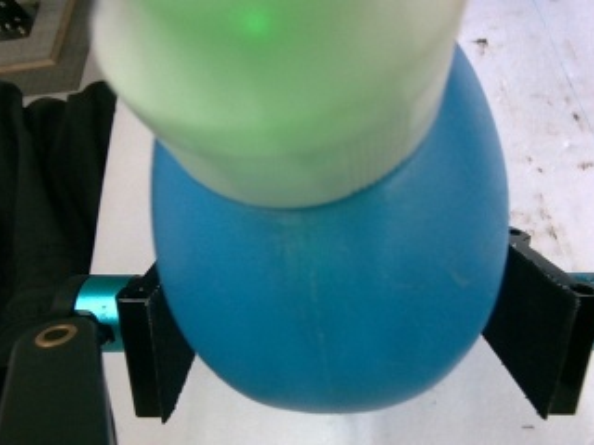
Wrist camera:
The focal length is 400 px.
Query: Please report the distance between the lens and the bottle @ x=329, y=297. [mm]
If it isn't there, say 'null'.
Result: It's roughly 63 millimetres from the lens.
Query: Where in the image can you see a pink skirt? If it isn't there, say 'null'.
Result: null
